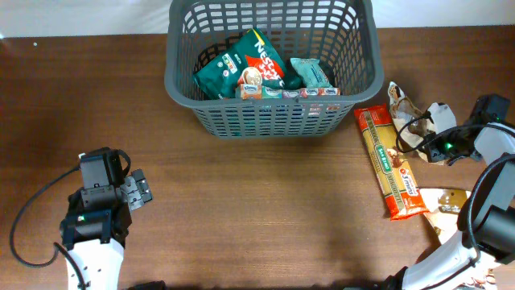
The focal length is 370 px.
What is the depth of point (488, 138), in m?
0.645
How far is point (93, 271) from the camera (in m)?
0.471
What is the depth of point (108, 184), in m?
0.563
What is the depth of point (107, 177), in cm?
56.5
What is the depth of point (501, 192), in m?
0.493
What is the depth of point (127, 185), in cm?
69.4
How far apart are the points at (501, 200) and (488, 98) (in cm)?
36.1
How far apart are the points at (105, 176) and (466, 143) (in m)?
0.697
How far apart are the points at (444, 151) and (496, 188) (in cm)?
35.5
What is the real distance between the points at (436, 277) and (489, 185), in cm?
19.4
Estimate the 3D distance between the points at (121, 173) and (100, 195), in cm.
5.3
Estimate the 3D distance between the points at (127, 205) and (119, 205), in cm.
2.3
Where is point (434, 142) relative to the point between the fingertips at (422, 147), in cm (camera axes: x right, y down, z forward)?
-1.8, -1.2, -10.3
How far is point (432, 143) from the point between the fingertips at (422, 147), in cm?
10.7
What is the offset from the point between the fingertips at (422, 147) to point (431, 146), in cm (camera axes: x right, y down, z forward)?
-2.5, -0.2, -10.5
